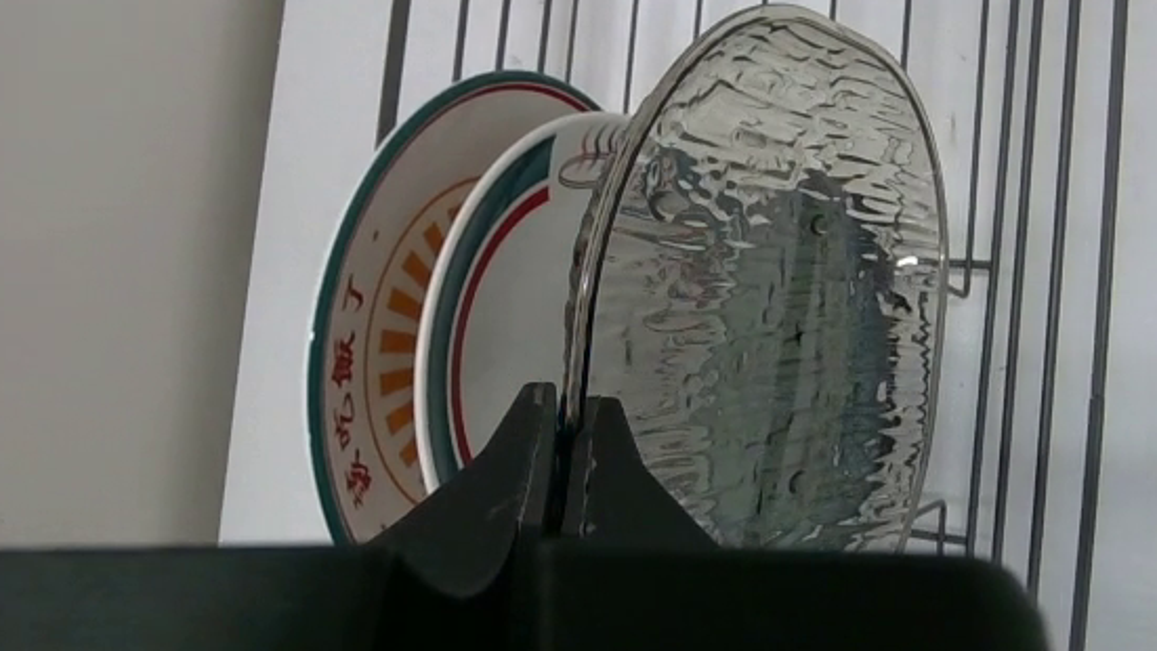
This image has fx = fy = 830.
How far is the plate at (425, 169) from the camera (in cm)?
25.6
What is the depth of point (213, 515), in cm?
47.5
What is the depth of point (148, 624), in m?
0.032
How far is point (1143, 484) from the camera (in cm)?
32.3
